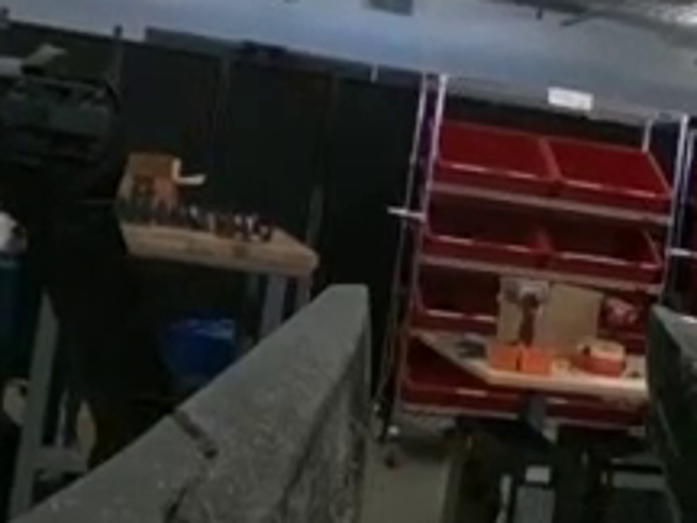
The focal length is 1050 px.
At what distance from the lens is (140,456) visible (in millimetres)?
71

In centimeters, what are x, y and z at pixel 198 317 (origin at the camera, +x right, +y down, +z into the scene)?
(-53.8, 19.3, 384.7)

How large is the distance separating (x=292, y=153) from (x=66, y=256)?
3874mm

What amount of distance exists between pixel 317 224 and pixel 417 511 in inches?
49.47

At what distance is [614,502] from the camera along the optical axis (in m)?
3.037

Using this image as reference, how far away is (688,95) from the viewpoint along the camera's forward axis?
502.9cm

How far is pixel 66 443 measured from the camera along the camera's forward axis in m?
2.866

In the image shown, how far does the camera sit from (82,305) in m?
0.580

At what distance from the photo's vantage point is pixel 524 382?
115.08 inches

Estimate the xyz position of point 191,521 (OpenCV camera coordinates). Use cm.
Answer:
(-0.9, 1.5, 6.2)

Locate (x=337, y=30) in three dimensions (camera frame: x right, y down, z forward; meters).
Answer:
(-0.052, -1.127, 4.994)

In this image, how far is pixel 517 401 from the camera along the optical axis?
3468 millimetres

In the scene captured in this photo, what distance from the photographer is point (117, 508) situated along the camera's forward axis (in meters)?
0.064

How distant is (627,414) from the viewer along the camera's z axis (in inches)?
128.60

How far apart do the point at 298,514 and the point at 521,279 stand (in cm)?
331.5
